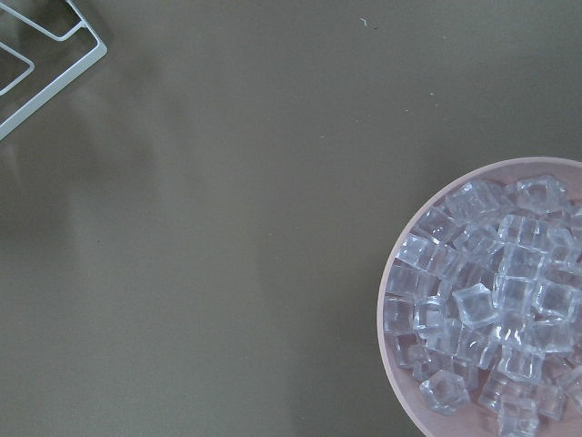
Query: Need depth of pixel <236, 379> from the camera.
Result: 36 centimetres.
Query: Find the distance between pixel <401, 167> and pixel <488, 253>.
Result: 10 centimetres.
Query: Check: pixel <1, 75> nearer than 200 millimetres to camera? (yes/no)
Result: No.
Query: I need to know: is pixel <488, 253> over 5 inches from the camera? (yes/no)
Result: Yes.
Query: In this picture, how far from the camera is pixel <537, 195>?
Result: 28 centimetres.
